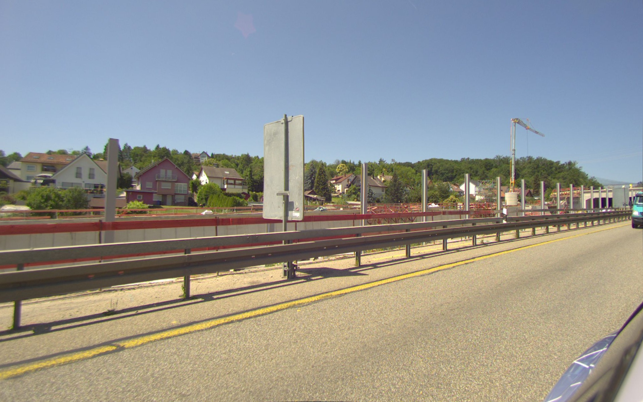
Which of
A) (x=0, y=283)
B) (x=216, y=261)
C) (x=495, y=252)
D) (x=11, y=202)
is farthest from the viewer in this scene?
(x=11, y=202)

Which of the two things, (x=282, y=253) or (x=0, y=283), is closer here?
(x=0, y=283)

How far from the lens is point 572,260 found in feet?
27.4

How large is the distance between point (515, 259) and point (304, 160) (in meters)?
6.07

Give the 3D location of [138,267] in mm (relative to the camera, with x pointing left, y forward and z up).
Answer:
(15306, 27676, -5352)

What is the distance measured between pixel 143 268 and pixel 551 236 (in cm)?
2853

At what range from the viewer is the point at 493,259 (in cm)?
858

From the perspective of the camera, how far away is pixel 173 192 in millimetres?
73417

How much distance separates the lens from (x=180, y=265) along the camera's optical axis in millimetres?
29831

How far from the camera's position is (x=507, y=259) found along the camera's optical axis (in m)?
8.64

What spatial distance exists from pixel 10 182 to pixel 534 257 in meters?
82.0

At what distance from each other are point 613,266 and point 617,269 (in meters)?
0.44

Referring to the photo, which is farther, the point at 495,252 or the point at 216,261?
the point at 216,261

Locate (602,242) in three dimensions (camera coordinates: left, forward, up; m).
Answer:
(-10.33, 12.38, -1.45)

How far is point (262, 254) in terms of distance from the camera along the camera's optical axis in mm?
35381

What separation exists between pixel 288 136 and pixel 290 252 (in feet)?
104

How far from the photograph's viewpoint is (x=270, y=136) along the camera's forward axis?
7.17 m

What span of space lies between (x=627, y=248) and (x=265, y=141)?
1184 cm

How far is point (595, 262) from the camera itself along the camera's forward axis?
820cm

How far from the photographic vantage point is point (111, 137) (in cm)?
884

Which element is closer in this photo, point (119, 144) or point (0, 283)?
point (119, 144)

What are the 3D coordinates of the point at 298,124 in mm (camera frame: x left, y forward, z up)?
(458, 6612, 1477)

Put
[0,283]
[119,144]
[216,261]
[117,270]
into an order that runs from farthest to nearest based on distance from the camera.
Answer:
1. [216,261]
2. [117,270]
3. [0,283]
4. [119,144]
